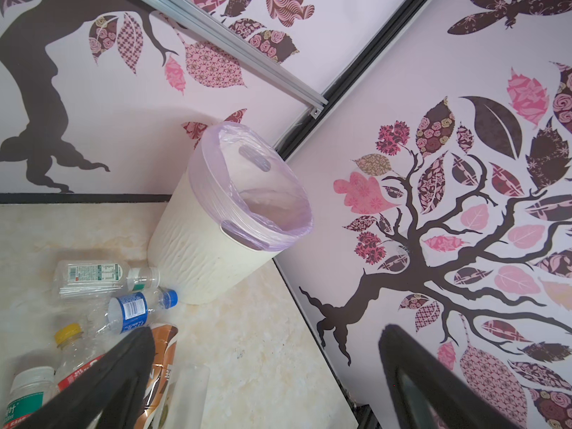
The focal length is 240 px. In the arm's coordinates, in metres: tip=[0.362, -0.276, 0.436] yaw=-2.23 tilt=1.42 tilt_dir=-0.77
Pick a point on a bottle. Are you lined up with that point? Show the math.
Bottle: pixel (33, 388)
Where the gripper would land, going straight down: below the picture
Error right in the picture ~ -0.077 m
Error up in the picture ~ 0.069 m
Picture right, in the arm's axes = (cos(yaw), sin(yaw)) = (cos(-2.23), sin(-2.23)) = (-0.612, -0.790)
Picture up, in the arm's axes = (-sin(yaw), cos(yaw)) = (0.790, -0.612)
Move = error right * picture right + error up * picture up = -0.077 * (-0.612, -0.790) + 0.069 * (0.790, -0.612) = (0.102, 0.019) m
Target = tip + move = (0.362, -0.276) + (0.102, 0.019) = (0.464, -0.257) m
Length of the move = sqrt(0.102**2 + 0.019**2) = 0.104 m
Lined up (within 0.02 m)? 0.104 >= 0.02, so no
